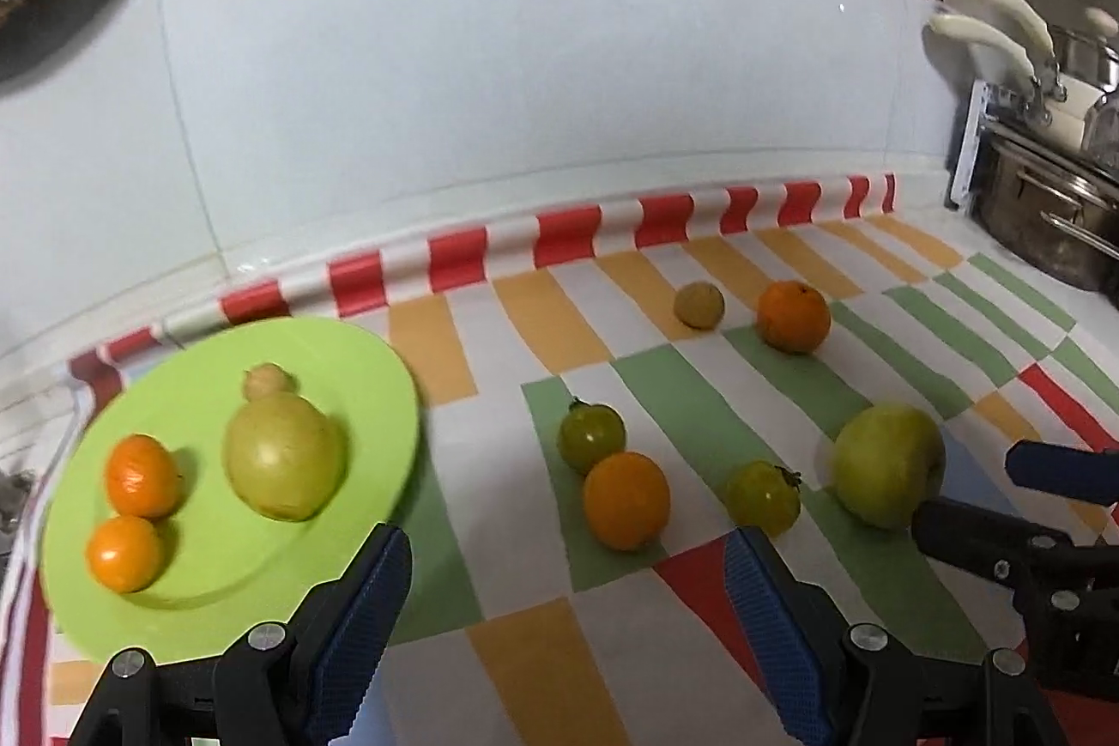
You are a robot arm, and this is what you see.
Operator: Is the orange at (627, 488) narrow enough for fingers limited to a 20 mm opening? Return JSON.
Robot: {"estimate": false}
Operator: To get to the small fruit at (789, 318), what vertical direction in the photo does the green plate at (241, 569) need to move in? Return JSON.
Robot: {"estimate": "up"}
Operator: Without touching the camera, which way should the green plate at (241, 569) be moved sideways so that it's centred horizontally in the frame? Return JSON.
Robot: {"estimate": "right"}
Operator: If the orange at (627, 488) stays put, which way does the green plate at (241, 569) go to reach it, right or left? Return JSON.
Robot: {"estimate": "right"}
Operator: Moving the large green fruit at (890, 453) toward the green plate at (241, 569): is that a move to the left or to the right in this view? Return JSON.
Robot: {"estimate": "left"}
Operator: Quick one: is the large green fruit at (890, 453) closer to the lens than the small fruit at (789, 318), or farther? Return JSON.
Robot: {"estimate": "closer"}
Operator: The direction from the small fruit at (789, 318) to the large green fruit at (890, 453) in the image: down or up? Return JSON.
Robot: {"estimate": "down"}
